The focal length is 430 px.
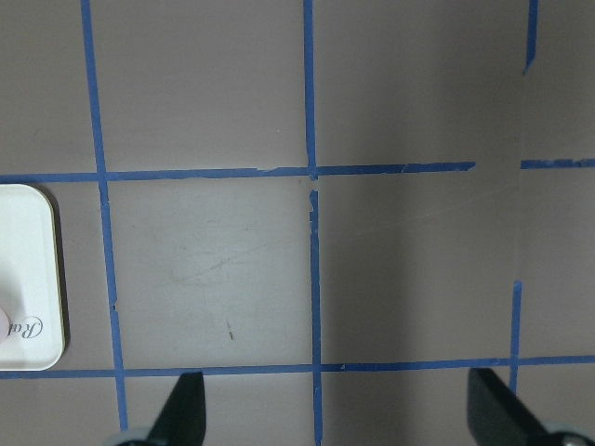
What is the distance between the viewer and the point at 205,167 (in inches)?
19.36

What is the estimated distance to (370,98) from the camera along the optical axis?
1.576ft

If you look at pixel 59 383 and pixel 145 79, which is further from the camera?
pixel 59 383

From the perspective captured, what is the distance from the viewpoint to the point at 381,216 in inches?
19.68

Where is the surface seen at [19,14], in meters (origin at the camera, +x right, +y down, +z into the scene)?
(-0.306, -0.230, 0.467)

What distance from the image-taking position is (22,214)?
495 mm

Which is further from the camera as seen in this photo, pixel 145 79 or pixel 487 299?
pixel 487 299

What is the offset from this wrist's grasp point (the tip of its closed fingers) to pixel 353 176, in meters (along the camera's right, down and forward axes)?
(0.049, -0.113, 0.333)

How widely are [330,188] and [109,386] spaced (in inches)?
14.31

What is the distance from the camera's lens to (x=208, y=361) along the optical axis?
1.726ft

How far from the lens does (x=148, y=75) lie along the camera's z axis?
1.564 ft

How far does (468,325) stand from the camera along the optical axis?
0.52 meters

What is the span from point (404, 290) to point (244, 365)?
0.21m

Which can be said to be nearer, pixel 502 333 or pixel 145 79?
pixel 145 79

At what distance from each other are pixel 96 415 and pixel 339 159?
1.427 ft

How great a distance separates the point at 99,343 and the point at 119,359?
0.03m

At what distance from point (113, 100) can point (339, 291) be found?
33.7cm

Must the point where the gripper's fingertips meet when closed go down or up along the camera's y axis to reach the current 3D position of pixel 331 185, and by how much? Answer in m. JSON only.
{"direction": "up", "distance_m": 0.103}

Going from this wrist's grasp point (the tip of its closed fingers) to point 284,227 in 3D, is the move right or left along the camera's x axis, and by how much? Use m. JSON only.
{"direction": "left", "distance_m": 0.031}

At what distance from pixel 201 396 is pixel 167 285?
393mm

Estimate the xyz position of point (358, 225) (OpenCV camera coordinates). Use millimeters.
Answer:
(68, 1, 502)

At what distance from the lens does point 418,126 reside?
0.48 meters

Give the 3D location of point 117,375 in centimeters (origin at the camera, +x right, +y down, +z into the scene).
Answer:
(-22.4, 18.5, 52.8)

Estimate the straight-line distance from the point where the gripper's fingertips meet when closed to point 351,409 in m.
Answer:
0.42

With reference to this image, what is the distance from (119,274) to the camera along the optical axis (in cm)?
51.0
